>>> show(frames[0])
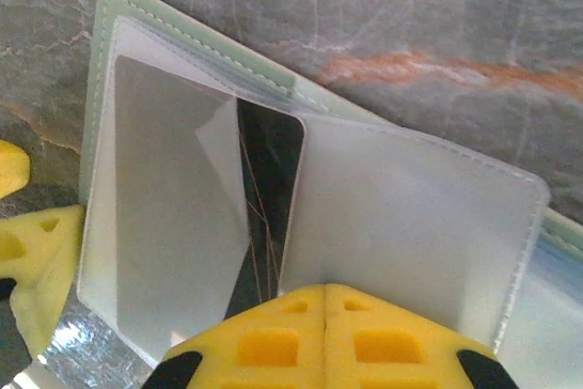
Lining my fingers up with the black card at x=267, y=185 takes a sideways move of 1.4 centimeters to the left.
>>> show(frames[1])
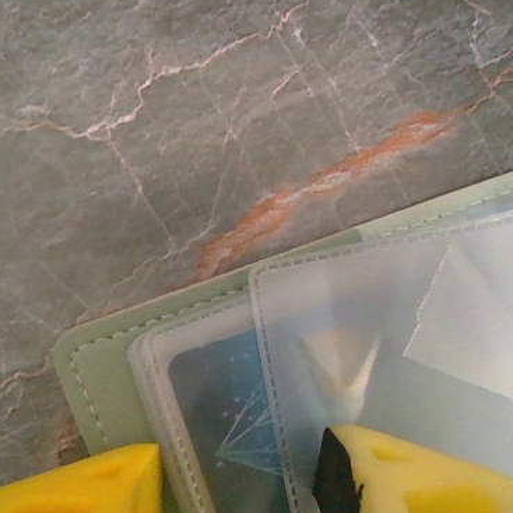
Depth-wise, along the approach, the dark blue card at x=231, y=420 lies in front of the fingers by 0.5 centimeters.
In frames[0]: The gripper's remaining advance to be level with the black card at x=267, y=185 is 1.5 centimeters.
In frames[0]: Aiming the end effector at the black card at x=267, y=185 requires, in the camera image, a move up.
